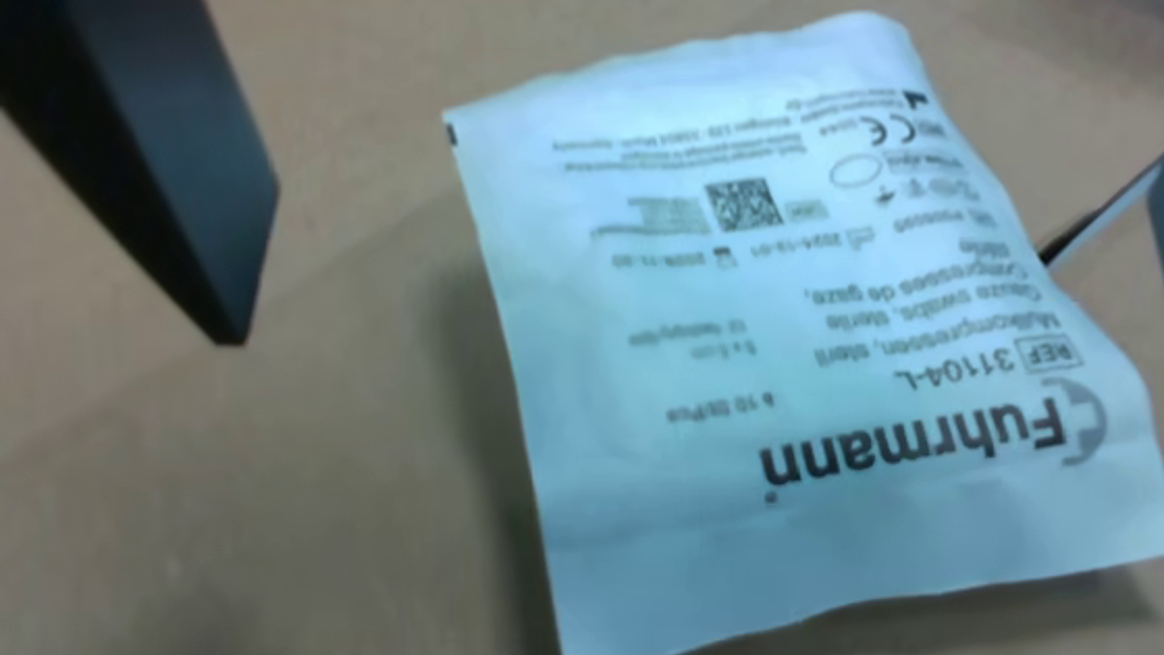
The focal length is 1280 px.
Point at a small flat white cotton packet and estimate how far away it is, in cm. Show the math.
Pixel: (801, 342)
Opposite edges: (516, 390), (1046, 273)
Size in pixels = √((1046 − 516)² + (390 − 273)²) = 543 px
Physical size ≈ 6.7 cm
Depth = focal length × physical size / size in pixels = 1280 × 6.7 / 543 = 15.8 cm
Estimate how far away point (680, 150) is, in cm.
16.4
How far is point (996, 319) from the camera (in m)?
0.151
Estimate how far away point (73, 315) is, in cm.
18.1
